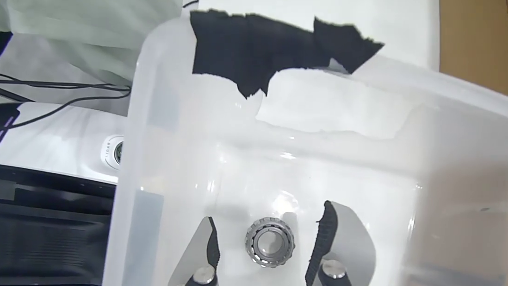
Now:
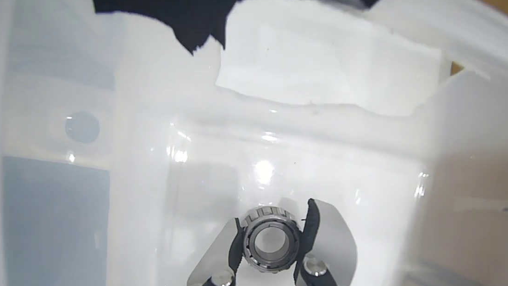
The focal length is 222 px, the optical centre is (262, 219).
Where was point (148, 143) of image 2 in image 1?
[196, 160]
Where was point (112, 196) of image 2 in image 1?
[165, 200]
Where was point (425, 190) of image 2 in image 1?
[420, 200]
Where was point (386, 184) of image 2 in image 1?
[386, 196]
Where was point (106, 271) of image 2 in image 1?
[153, 262]
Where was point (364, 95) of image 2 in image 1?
[365, 125]
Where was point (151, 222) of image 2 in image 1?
[194, 222]
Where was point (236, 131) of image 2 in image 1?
[264, 153]
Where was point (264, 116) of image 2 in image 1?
[286, 142]
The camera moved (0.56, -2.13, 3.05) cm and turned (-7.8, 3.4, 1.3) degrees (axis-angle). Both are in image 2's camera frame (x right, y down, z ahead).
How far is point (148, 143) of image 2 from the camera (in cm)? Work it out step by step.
In image 1: (196, 160)
Lens distortion: small
Corrected for the turn = (196, 160) rotated by (7.8, -3.4, -1.3) degrees = (176, 126)
Shift in x = 176 − 148 = 28 px
Pixels from centre = 176 − 262 = -86 px
Depth = (focal length × move right − pixels from centre × move ahead) / shift = (222 × 0.56 − (-86) × 3.05) / 28 = (124.32 − (-262.3)) / 28 = 386.62 / 28 = 13.8 cm
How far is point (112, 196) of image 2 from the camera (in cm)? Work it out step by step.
In image 1: (165, 200)
Lens distortion: small
Corrected for the turn = (165, 200) rotated by (7.8, -3.4, -1.3) degrees = (146, 170)
Shift in x = 146 − 112 = 34 px
Pixels from centre = 146 − 262 = -116 px
Depth = (focal length × move right − pixels from centre × move ahead) / shift = (222 × 0.56 − (-116) × 3.05) / 34 = (124.32 − (-353.8)) / 34 = 478.12 / 34 = 14.1 cm
